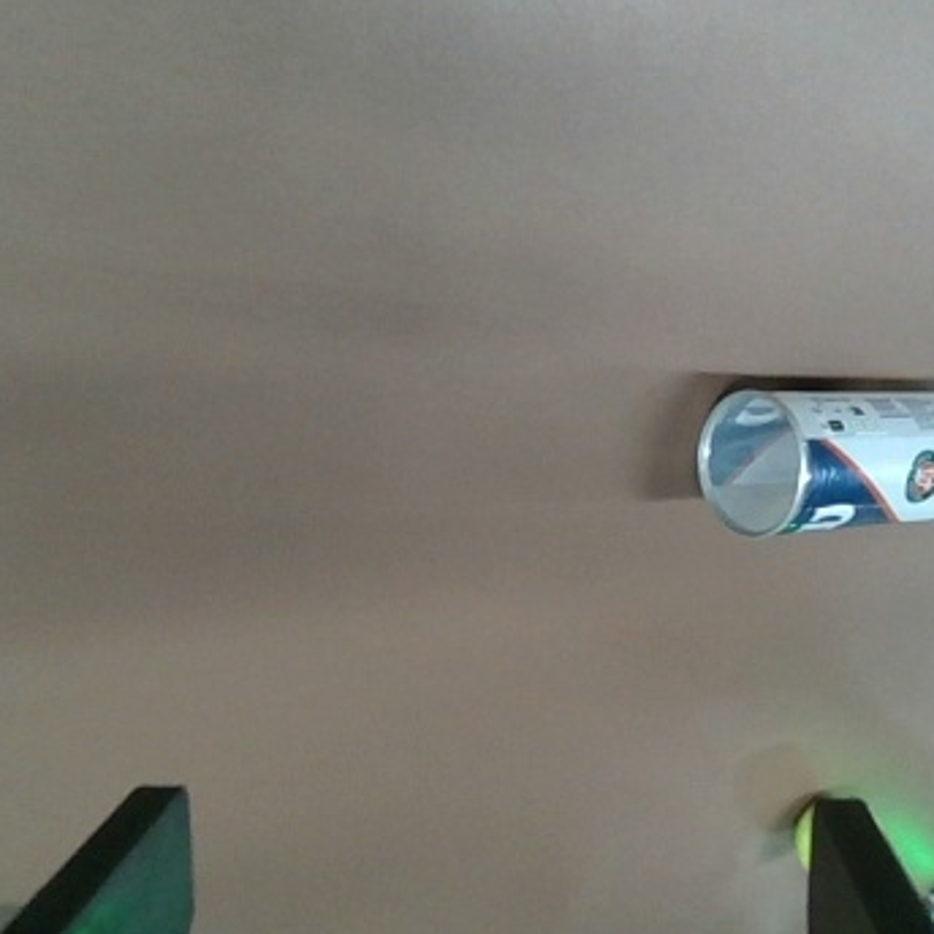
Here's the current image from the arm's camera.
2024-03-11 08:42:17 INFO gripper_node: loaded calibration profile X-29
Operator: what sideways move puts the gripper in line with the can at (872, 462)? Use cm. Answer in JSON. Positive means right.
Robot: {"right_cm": 16.4}
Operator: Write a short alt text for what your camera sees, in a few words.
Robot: Open cylindrical container lying near gripper fingers
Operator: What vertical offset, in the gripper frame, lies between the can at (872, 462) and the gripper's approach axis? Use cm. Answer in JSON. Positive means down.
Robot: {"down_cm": -2.7}
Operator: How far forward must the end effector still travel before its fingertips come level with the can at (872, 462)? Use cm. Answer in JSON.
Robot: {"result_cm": 37.2}
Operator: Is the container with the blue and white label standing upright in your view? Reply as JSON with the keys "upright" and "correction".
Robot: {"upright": false, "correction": "The container is lying on its side."}
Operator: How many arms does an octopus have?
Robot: An octopus has eight arms.
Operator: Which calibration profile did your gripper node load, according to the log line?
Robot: The gripper node loaded calibration profile X-29.
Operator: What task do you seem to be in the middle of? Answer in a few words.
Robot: Possibly picking up objects from a surface
